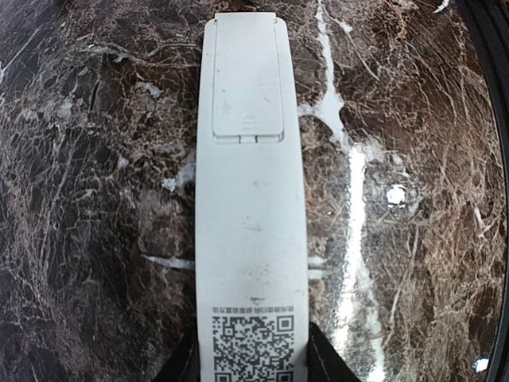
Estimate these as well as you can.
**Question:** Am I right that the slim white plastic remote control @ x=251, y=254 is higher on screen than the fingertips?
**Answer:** yes

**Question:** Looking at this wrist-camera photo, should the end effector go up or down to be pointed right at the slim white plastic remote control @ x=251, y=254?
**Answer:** up

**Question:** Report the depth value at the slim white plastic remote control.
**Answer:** 3.2 inches

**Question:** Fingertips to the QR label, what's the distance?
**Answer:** 0.7 inches

